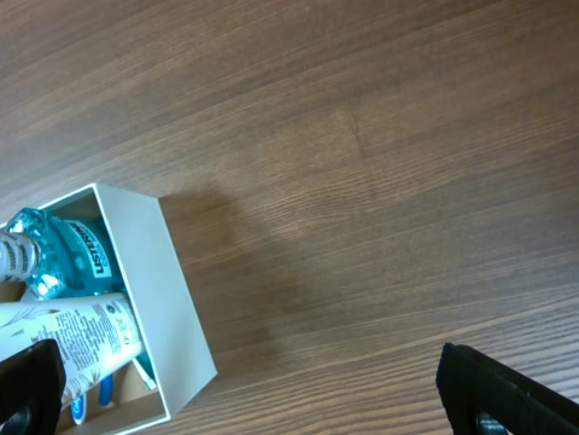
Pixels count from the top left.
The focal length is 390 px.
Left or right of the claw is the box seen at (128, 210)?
left

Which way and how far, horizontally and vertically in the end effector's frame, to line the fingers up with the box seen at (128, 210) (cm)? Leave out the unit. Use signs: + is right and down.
[-11.4, 6.3]

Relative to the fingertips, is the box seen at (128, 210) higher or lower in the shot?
higher

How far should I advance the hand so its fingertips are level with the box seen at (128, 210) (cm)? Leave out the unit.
23.2

